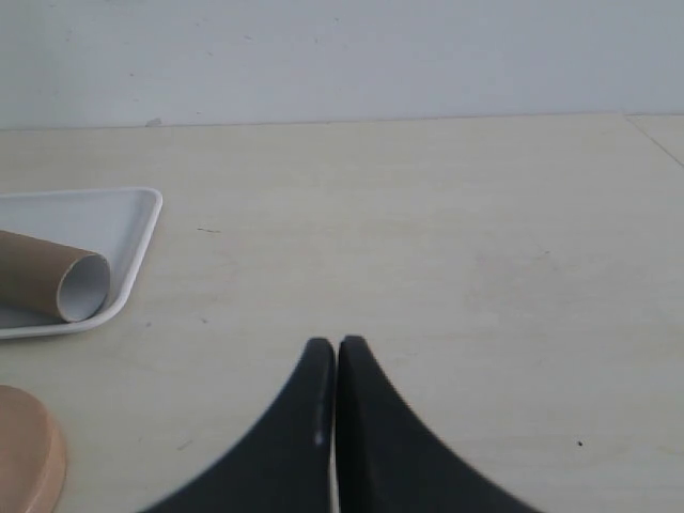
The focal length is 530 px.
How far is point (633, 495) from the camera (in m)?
0.27
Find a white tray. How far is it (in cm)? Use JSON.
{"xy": [129, 208], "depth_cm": 50.4}
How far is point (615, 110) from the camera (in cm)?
66.6
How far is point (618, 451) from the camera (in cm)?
28.8
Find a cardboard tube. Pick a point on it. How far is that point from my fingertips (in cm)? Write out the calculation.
Where the fingertips would meet: at (338, 374), depth ≈ 12.0 cm
Cardboard tube: at (48, 280), depth ≈ 35.8 cm
Forward = object depth − fingertip depth = 35.8 − 12.0 = 23.8 cm
Right of the fingertips ≈ -19.6 cm
Down from the fingertips ≈ -0.1 cm
Total distance = √(forward² + right² + down²) = √(23.8² + (-19.6)² + (-0.1)²) = 30.8 cm
